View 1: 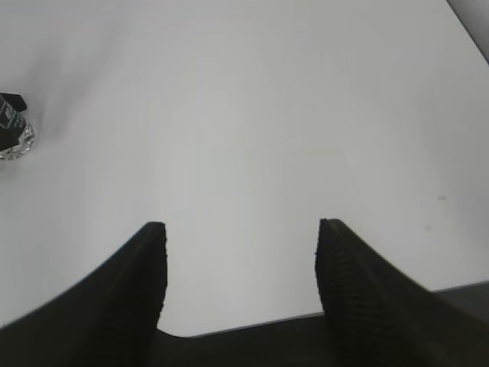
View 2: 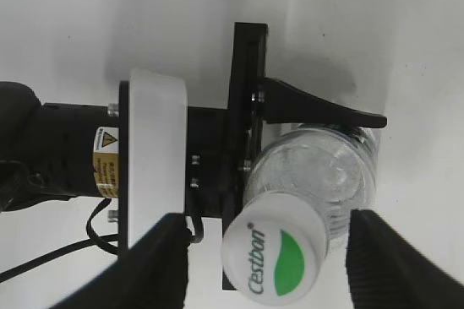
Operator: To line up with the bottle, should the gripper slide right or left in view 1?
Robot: left
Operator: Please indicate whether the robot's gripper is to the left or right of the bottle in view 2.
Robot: left
